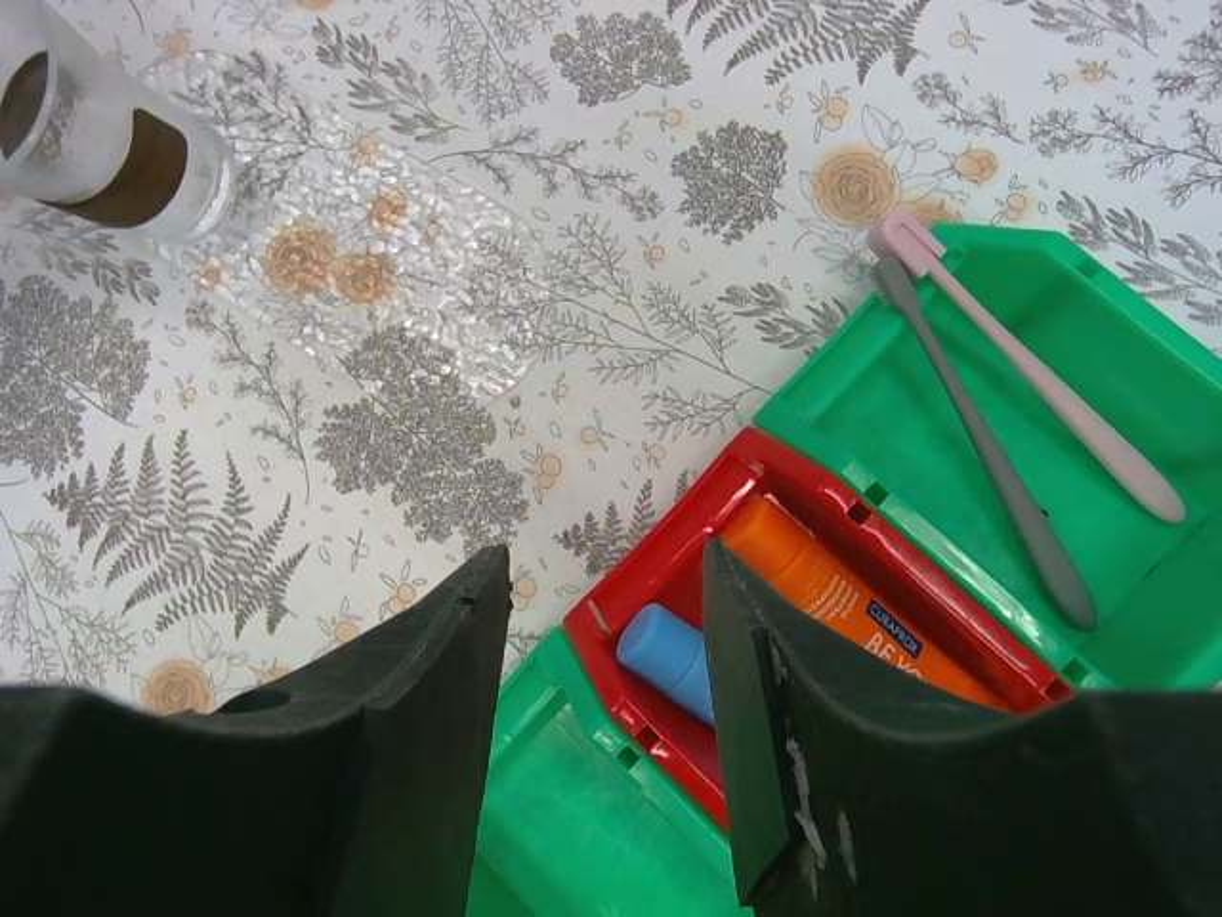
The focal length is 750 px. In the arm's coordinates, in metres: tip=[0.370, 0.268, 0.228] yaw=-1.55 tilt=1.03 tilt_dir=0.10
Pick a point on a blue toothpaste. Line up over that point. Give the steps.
Blue toothpaste: pixel (669, 660)
Where the gripper would land: (666, 572)
Gap right in the picture ≈ 0.002 m
Gap up in the picture ≈ -0.033 m
Picture right, in the arm's axes = (cos(yaw), sin(yaw)) = (cos(-1.55), sin(-1.55)) = (0.021, -1.000)
Picture up, in the arm's axes = (-sin(yaw), cos(yaw)) = (1.000, 0.021)
Move = gap right × picture right + gap up × picture up = 0.002 × (0.021, -1.000) + (-0.033) × (1.000, 0.021) = (-0.033, -0.003) m
Goal = tip + move = (0.370, 0.268) + (-0.033, -0.003) = (0.337, 0.265) m
Distance to move = √((-0.033)² + (-0.003)²) = 0.033 m
Lined up to begin with (within 0.02 m)? 0.033 ≥ 0.02, so no
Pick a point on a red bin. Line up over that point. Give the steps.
Red bin: pixel (631, 574)
Where the gripper would land: (666, 572)
Gap right in the picture ≈ -0.015 m
Gap up in the picture ≈ 0.000 m
Picture right, in the arm's axes = (cos(yaw), sin(yaw)) = (cos(-1.55), sin(-1.55)) = (0.021, -1.000)
Picture up, in the arm's axes = (-sin(yaw), cos(yaw)) = (1.000, 0.021)
Move = gap right × picture right + gap up × picture up = -0.015 × (0.021, -1.000) + 0.000 × (1.000, 0.021) = (0.000, 0.015) m
Goal = tip + move = (0.370, 0.268) + (0.000, 0.015) = (0.370, 0.283) m
Distance to move = √(0.000² + 0.015²) = 0.015 m
Lined up to begin with (within 0.02 m)? 0.015 < 0.02, so yes
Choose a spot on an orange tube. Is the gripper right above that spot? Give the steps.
Orange tube: pixel (860, 608)
Where the gripper would land: (666, 572)
Gap right in the picture ≈ 0.078 m
Gap up in the picture ≈ -0.014 m
Picture right, in the arm's axes = (cos(yaw), sin(yaw)) = (cos(-1.55), sin(-1.55)) = (0.021, -1.000)
Picture up, in the arm's axes = (-sin(yaw), cos(yaw)) = (1.000, 0.021)
Move = gap right × picture right + gap up × picture up = 0.078 × (0.021, -1.000) + (-0.014) × (1.000, 0.021) = (-0.012, -0.078) m
Goal = tip + move = (0.370, 0.268) + (-0.012, -0.078) = (0.358, 0.190) m
Distance to move = √((-0.012)² + (-0.078)²) = 0.079 m
Lined up (within 0.02 m)? 0.079 ≥ 0.02, so no
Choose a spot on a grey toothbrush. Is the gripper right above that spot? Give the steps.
Grey toothbrush: pixel (980, 438)
Where the gripper would land: (666, 572)
Gap right in the picture ≈ 0.131 m
Gap up in the picture ≈ 0.055 m
Picture right, in the arm's axes = (cos(yaw), sin(yaw)) = (cos(-1.55), sin(-1.55)) = (0.021, -1.000)
Picture up, in the arm's axes = (-sin(yaw), cos(yaw)) = (1.000, 0.021)
Move = gap right × picture right + gap up × picture up = 0.131 × (0.021, -1.000) + 0.055 × (1.000, 0.021) = (0.058, -0.130) m
Goal = tip + move = (0.370, 0.268) + (0.058, -0.130) = (0.428, 0.138) m
Distance to move = √(0.058² + (-0.130)²) = 0.142 m
Lined up (within 0.02 m)? 0.142 ≥ 0.02, so no
